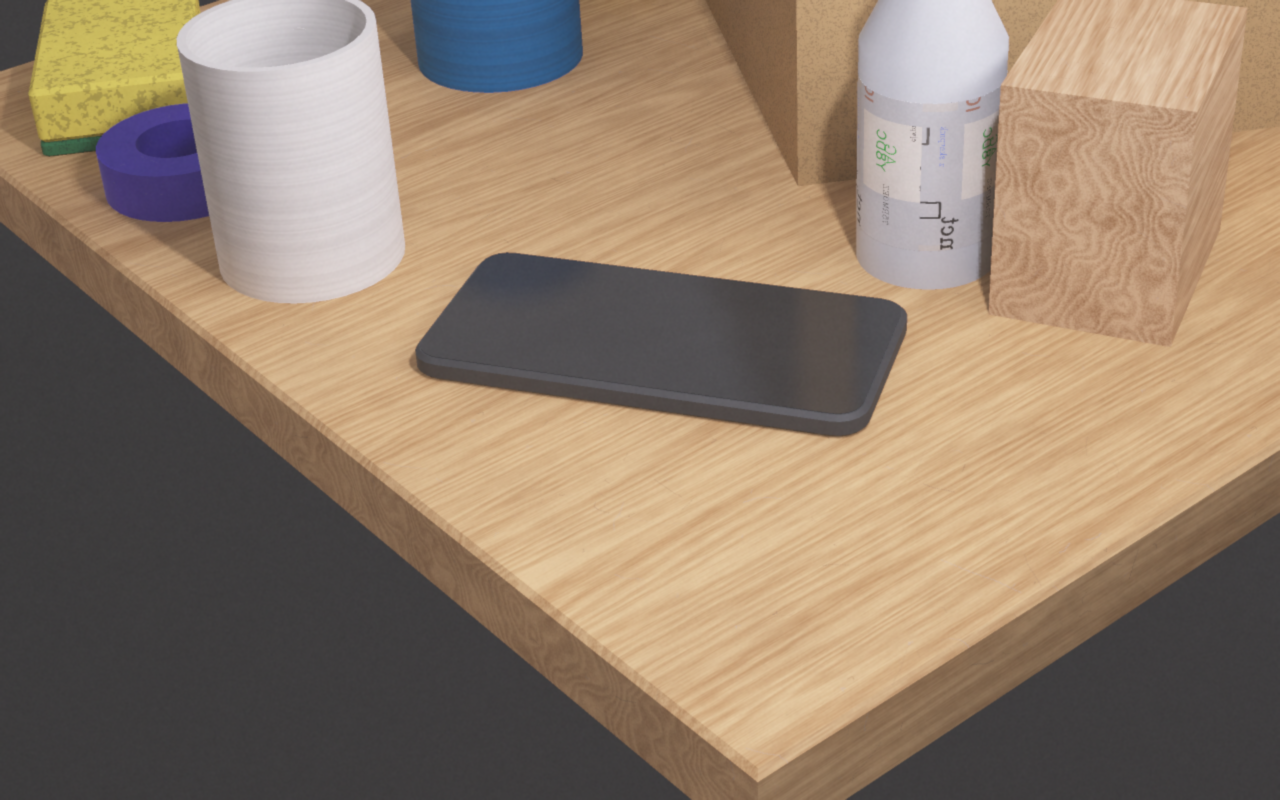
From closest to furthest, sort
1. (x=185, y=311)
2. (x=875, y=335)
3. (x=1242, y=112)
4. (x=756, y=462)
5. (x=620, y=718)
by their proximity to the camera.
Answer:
(x=620, y=718), (x=756, y=462), (x=875, y=335), (x=185, y=311), (x=1242, y=112)

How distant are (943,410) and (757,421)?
5.8 cm

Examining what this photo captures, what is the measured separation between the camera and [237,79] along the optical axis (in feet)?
2.159

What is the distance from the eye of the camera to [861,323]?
0.659 m

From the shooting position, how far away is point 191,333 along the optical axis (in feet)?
2.293

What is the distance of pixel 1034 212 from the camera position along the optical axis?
2.125ft

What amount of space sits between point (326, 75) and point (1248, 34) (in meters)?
0.339

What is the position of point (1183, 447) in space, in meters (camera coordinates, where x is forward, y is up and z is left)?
(0.608, -0.014, -0.162)

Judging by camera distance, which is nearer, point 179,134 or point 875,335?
point 875,335

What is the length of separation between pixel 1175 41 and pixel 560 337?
218mm

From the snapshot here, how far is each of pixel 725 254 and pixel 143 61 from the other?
25.9 cm

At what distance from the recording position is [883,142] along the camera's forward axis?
0.668 metres

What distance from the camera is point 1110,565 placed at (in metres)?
0.572

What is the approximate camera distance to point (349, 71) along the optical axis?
669 mm

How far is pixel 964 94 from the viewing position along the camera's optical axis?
2.137 feet

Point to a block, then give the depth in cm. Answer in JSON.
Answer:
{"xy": [1114, 164], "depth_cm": 62.7}

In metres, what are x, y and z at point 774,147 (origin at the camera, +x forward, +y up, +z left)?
(0.783, 0.097, -0.052)

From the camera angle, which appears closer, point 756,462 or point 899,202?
point 756,462

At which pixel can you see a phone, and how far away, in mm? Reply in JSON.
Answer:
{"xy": [668, 342], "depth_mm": 656}
